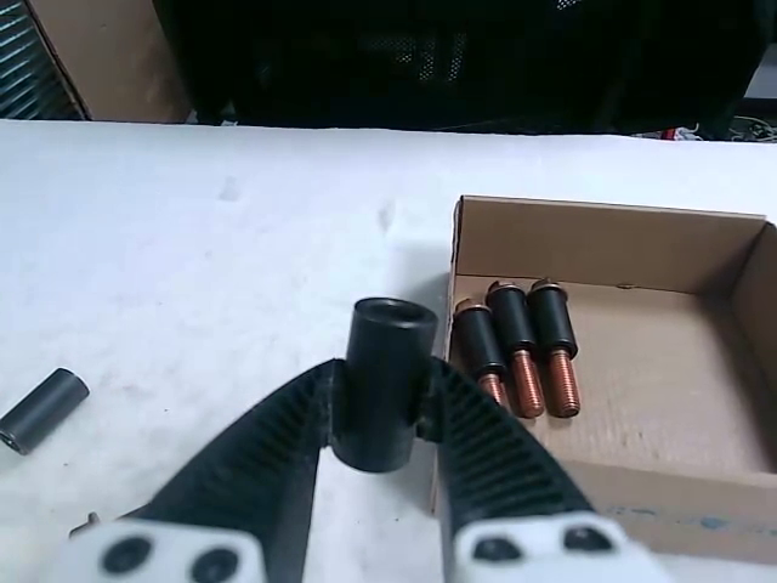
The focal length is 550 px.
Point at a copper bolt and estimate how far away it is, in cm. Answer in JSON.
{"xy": [560, 363], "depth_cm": 23.9}
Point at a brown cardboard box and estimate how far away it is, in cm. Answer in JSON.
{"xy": [109, 47], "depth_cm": 98.3}
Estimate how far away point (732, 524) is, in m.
0.177
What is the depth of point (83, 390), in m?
0.237
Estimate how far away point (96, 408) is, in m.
0.238
